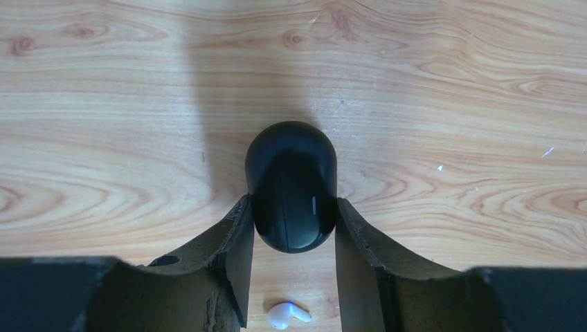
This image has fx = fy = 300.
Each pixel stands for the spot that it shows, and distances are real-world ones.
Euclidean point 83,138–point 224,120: 2 inches
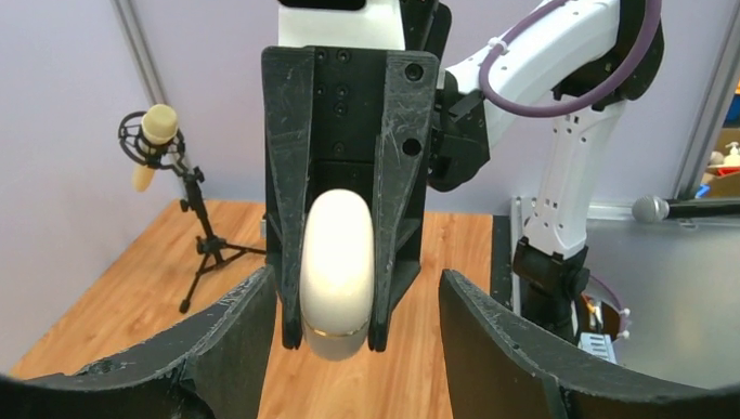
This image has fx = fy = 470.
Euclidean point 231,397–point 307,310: 2 inches
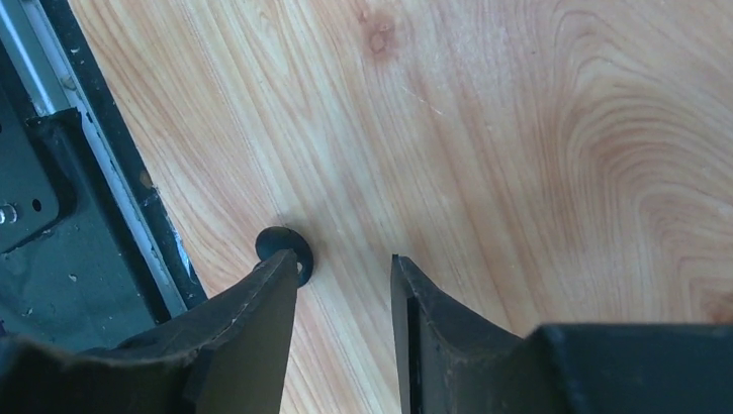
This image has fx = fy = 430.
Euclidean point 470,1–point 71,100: 8 inches
